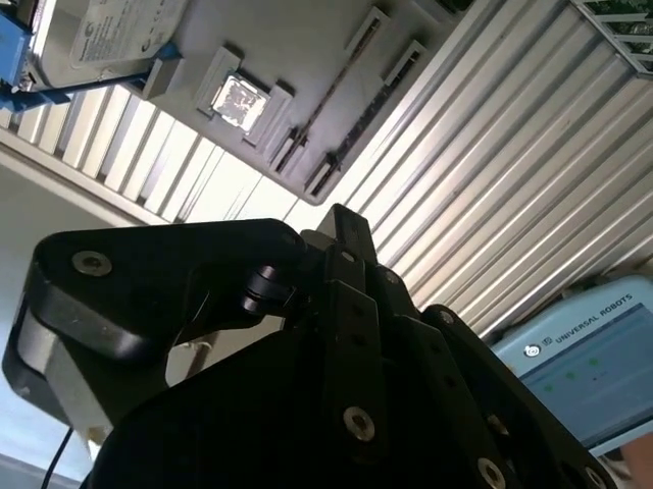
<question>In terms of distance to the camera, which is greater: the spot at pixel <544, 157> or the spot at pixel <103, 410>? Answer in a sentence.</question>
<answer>As for the spot at pixel <544, 157> and the spot at pixel <103, 410>, the farther away is the spot at pixel <544, 157>.</answer>
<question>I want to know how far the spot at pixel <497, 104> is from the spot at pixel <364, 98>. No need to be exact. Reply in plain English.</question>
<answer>Straight-line distance, the spot at pixel <497, 104> to the spot at pixel <364, 98>: 109 millimeters.</answer>
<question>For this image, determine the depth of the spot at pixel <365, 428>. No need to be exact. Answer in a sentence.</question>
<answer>The spot at pixel <365, 428> sits 63 millimeters from the camera.</answer>
